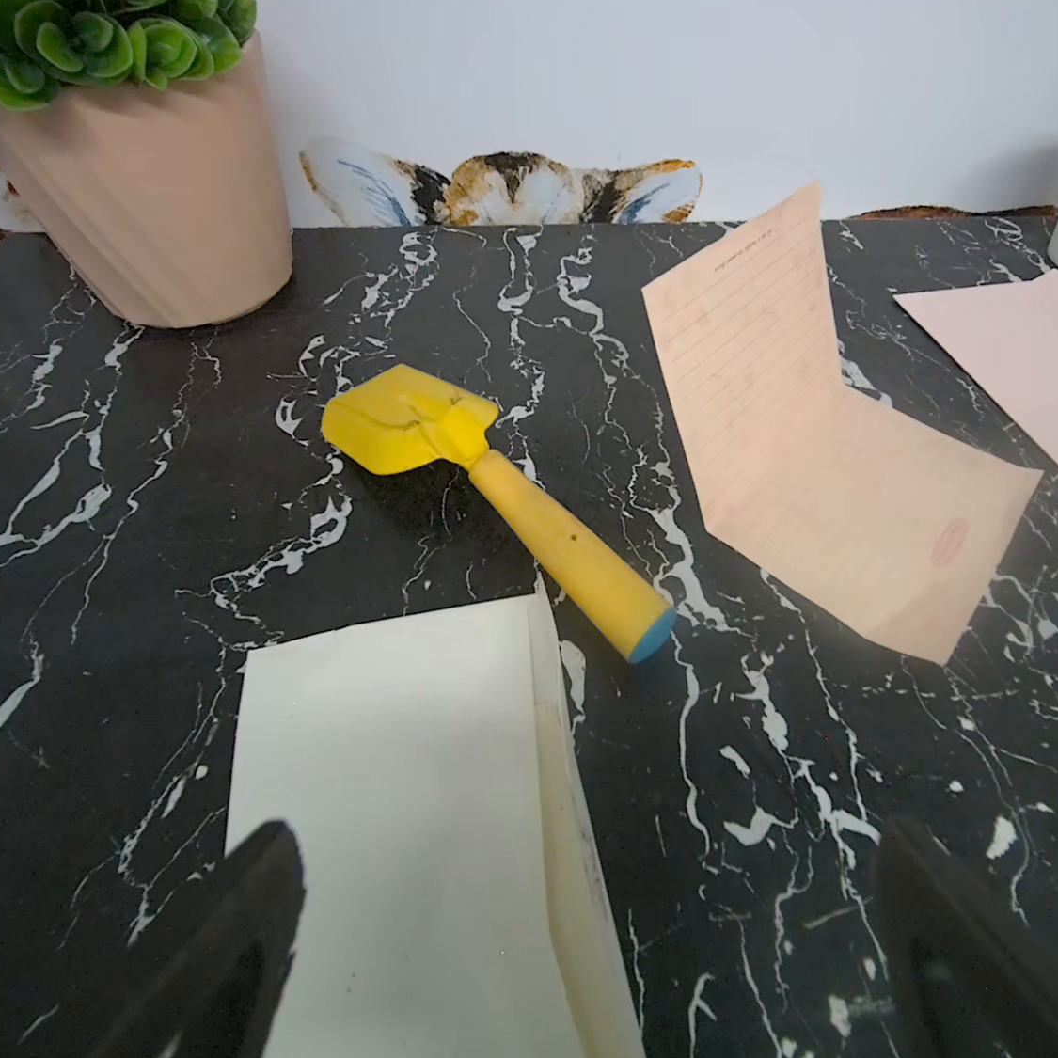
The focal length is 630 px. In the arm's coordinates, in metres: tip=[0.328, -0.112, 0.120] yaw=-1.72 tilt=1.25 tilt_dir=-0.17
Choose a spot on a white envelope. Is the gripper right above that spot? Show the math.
White envelope: pixel (390, 788)
Where the gripper would land: (563, 992)
Error right in the picture ~ -0.057 m
Error up in the picture ~ 0.050 m
Picture right, in the arm's axes = (cos(yaw), sin(yaw)) = (cos(-1.72), sin(-1.72)) = (-0.149, -0.989)
Picture up, in the arm's axes = (-sin(yaw), cos(yaw)) = (0.989, -0.149)
Move = error right * picture right + error up * picture up = -0.057 * (-0.149, -0.989) + 0.050 * (0.989, -0.149) = (0.058, 0.049) m
Target = tip + move = (0.328, -0.112) + (0.058, 0.049) = (0.386, -0.063) m
Distance to move = sqrt(0.058**2 + 0.049**2) = 0.076 m
Lined up (within 0.02 m)? 0.076 >= 0.02, so no
